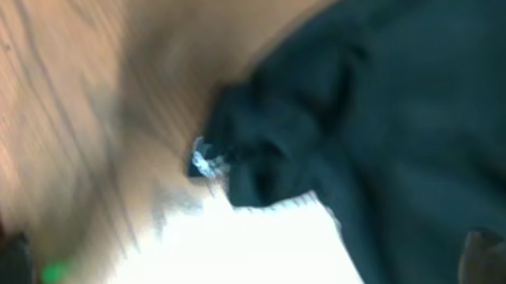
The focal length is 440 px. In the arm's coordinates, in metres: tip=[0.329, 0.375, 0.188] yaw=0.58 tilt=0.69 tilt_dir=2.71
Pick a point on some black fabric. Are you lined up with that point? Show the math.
Black fabric: at (463, 105)
Going straight down, the gripper lands at: (373, 204)
Error right in the picture ≈ 0.053 m
Error up in the picture ≈ 0.059 m
Picture right, in the arm's axes = (cos(yaw), sin(yaw)) = (cos(0.58), sin(0.58)) = (0.836, 0.548)
Picture up, in the arm's axes = (-sin(yaw), cos(yaw)) = (-0.548, 0.836)
Move = error right · picture right + error up · picture up = 0.053 · (0.836, 0.548) + 0.059 · (-0.548, 0.836) = (0.012, 0.078) m
Target = tip + move = (0.329, 0.375) + (0.012, 0.078) = (0.341, 0.453) m
Length of the move = √(0.012² + 0.078²) = 0.079 m
Lined up (within 0.02 m)? 0.079 ≥ 0.02, so no
